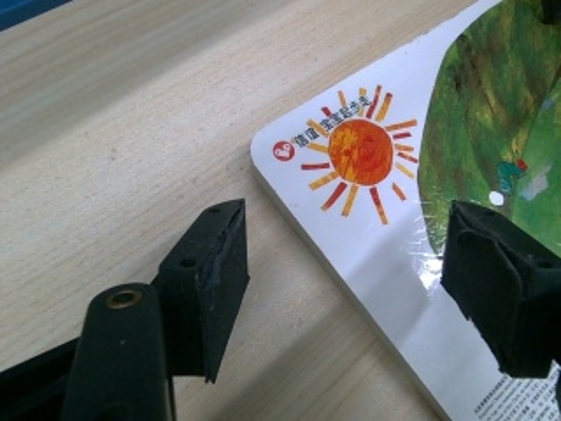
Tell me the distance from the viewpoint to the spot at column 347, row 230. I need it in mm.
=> About 115 millimeters
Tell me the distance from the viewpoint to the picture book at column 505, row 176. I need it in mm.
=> About 125 millimeters
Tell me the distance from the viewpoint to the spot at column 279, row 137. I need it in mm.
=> About 119 millimeters
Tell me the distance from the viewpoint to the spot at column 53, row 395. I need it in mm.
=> About 63 millimeters
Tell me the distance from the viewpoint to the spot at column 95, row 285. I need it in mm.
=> About 110 millimeters
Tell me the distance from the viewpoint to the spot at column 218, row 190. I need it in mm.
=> About 123 millimeters
